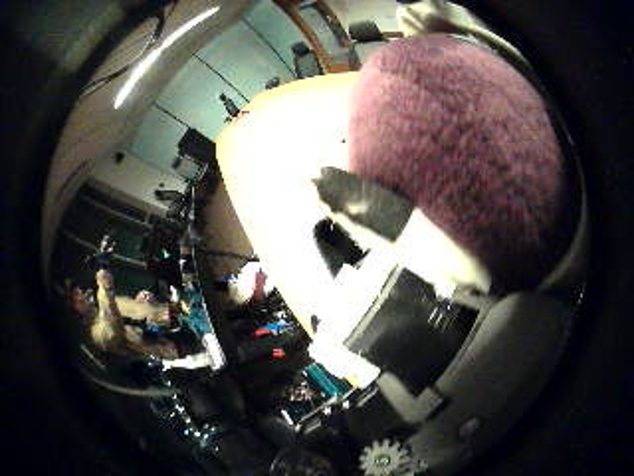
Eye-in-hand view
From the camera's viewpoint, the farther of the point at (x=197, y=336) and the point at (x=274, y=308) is the point at (x=274, y=308).
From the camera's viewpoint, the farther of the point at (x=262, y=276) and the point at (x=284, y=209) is the point at (x=262, y=276).
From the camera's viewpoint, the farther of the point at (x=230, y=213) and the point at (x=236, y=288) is the point at (x=230, y=213).
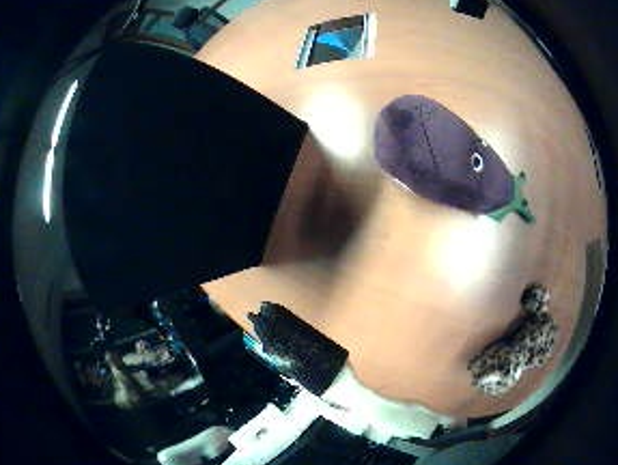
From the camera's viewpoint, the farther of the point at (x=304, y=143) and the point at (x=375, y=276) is the point at (x=304, y=143).
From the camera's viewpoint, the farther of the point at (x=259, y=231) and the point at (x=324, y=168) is the point at (x=259, y=231).
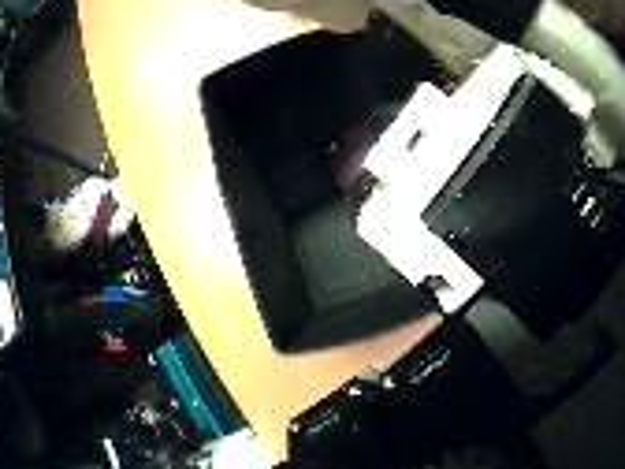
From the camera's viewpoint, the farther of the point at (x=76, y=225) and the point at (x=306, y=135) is the point at (x=76, y=225).
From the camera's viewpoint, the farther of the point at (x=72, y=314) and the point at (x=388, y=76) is the point at (x=72, y=314).
